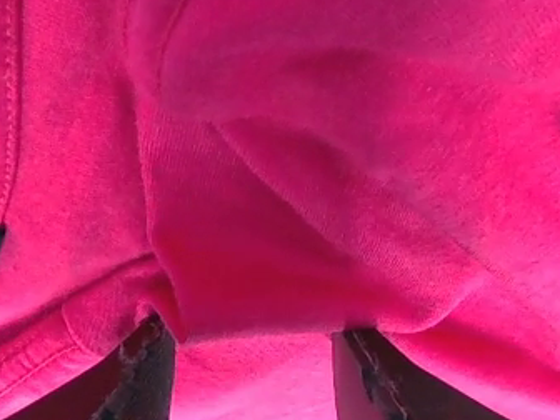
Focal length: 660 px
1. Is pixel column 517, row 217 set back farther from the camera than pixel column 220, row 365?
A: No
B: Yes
A
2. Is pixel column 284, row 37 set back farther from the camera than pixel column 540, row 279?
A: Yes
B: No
B
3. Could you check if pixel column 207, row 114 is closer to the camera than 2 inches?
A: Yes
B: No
B
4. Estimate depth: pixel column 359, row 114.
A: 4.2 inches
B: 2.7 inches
A
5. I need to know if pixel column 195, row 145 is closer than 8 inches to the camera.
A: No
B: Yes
B
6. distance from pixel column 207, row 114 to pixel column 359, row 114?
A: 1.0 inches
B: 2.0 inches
A
